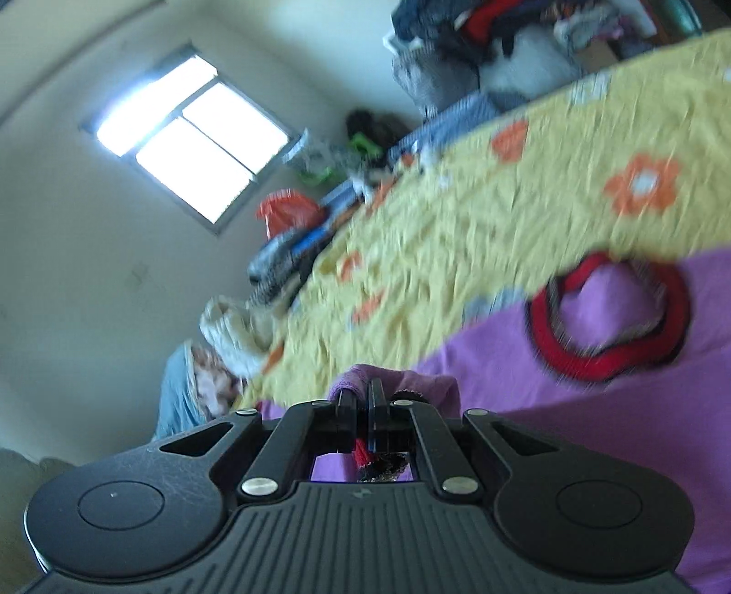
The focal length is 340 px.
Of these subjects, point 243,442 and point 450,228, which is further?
point 450,228

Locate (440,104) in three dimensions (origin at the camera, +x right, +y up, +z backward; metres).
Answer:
(0.431, 1.131, -1.622)

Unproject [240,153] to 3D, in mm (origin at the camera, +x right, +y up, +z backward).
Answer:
(-951, 1207, -2357)

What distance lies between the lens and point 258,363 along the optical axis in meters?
0.92

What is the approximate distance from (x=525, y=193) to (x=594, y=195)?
118 mm

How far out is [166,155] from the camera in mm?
2068

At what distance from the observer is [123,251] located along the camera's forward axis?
1.86 metres

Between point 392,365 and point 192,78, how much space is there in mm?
2998

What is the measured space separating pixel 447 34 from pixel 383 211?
1359mm

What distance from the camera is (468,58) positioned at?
1.42m

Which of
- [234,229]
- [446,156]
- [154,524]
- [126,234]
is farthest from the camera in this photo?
[234,229]

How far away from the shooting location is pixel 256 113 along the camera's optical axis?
7.959ft

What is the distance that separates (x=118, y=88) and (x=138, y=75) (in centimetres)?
20.4

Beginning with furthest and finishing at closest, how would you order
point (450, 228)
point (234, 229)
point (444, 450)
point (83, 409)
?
1. point (234, 229)
2. point (83, 409)
3. point (450, 228)
4. point (444, 450)

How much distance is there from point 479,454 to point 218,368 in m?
1.08

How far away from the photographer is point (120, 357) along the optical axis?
5.869ft

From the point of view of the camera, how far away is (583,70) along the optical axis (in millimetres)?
1146

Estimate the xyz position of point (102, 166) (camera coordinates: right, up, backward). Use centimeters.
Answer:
(-186.1, 101.7, -176.3)

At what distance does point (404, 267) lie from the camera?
1.790 feet

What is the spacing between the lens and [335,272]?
0.77 meters

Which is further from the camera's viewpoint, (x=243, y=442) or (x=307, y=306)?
(x=307, y=306)

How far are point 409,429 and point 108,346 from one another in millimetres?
2344

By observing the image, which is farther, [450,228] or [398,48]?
[398,48]
